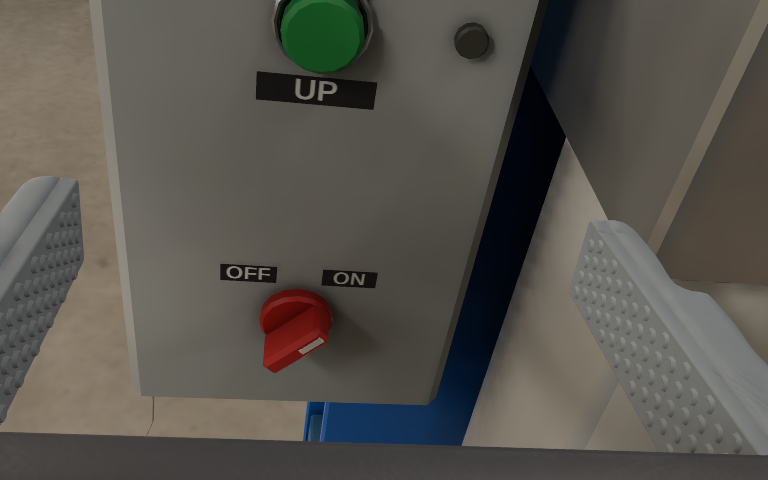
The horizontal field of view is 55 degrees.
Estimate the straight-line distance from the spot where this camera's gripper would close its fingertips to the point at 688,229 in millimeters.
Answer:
132

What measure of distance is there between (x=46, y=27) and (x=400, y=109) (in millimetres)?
3327

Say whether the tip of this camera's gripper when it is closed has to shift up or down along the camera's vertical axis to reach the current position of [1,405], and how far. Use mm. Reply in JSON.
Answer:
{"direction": "down", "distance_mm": 26}

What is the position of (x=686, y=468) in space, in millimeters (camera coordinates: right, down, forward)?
(33, 25, 81)

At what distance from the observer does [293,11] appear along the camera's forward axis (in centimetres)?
27.2

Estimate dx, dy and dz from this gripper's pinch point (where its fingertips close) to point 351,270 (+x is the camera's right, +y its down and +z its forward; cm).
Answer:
(-0.7, 1.6, 20.9)

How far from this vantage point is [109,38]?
0.29m

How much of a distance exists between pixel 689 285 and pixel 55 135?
2.62 meters

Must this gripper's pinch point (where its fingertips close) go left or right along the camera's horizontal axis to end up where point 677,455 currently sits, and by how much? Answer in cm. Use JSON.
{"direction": "right", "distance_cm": 4.3}

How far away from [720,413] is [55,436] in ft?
0.31

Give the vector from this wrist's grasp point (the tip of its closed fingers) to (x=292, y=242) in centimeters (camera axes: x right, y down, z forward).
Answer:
(-3.5, 0.1, 19.5)

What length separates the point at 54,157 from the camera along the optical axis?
8.051 feet

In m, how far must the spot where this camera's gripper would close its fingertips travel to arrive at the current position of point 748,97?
0.13

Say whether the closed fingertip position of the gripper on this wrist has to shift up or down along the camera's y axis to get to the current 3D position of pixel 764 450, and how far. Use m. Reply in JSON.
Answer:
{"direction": "down", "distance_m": 0.030}

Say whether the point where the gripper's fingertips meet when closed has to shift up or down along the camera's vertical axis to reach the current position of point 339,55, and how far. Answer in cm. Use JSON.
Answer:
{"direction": "up", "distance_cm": 7.1}

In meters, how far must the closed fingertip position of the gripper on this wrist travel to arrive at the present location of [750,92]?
0.13

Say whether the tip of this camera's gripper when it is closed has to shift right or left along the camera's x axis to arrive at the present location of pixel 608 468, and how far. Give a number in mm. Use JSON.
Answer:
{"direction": "right", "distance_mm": 34}

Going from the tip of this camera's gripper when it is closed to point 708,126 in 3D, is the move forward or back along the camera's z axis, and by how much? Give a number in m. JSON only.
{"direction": "forward", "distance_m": 0.052}

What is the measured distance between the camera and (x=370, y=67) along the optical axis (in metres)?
0.30

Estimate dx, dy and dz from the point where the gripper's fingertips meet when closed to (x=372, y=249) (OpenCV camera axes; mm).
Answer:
(4, 5, 201)
